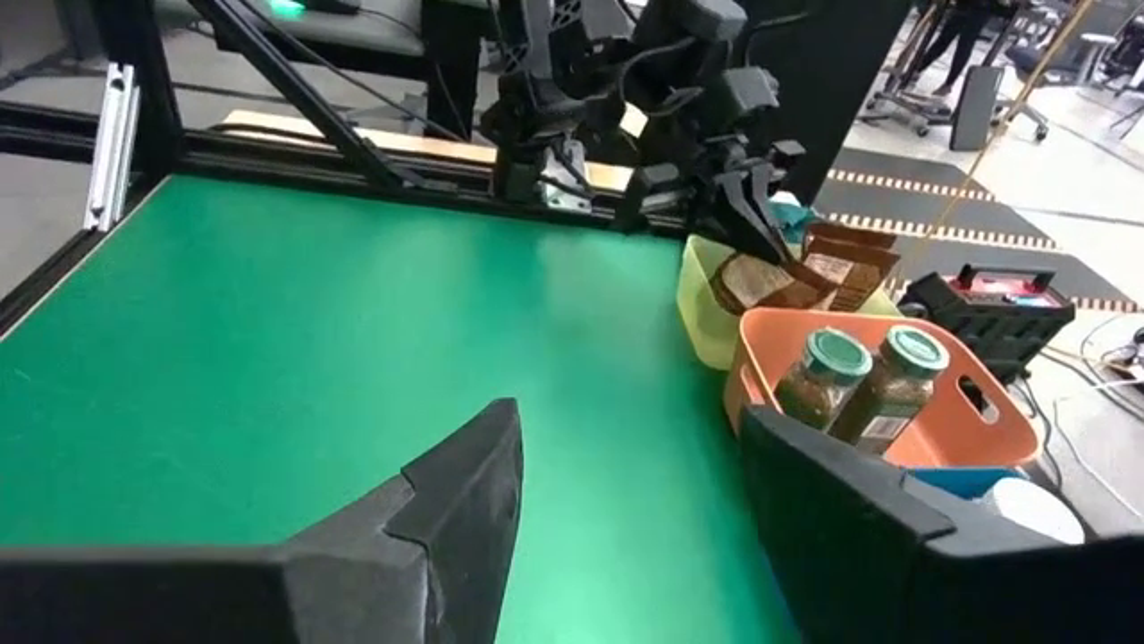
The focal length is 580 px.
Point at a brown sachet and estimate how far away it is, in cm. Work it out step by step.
Pixel: (753, 283)
Endpoints: (712, 279), (828, 299)
Size in pixels = √((828 - 712)² + (299 - 279)²) = 118 px
Physical size ≈ 10.6 cm
Depth = focal length · physical size / size in pixels = 580 · 10.6 / 118 = 52.1 cm
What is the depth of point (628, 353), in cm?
51.7
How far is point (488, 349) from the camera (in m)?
0.484
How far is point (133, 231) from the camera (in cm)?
51.2
